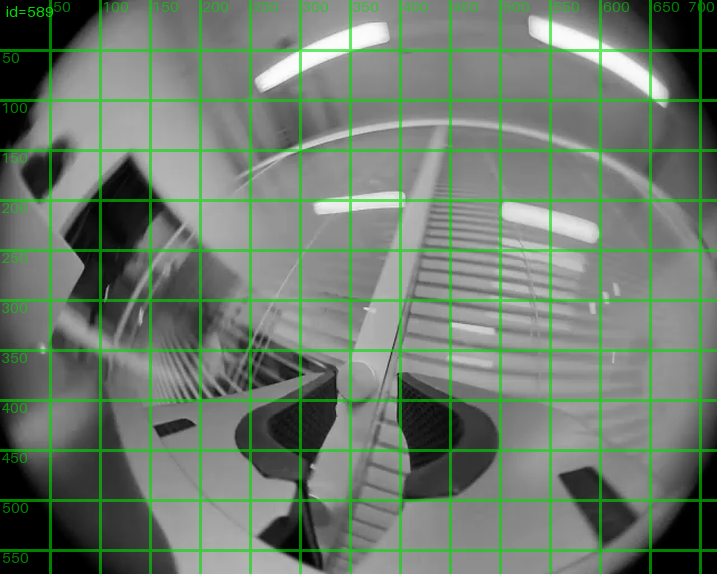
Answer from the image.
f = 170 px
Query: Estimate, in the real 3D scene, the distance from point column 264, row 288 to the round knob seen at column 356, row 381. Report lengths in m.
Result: 0.236 meters
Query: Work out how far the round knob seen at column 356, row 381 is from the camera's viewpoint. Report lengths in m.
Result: 0.116 meters
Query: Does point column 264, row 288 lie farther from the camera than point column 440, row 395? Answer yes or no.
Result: Yes
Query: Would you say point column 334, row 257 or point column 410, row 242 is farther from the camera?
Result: Point column 334, row 257
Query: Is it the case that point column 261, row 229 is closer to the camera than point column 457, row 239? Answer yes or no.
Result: No
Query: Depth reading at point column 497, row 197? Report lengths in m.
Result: 0.243 meters
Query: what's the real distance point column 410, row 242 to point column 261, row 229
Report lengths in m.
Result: 0.400 meters
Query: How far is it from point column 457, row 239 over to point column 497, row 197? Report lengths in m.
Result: 0.162 meters
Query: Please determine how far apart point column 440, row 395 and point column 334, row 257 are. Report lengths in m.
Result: 0.233 meters
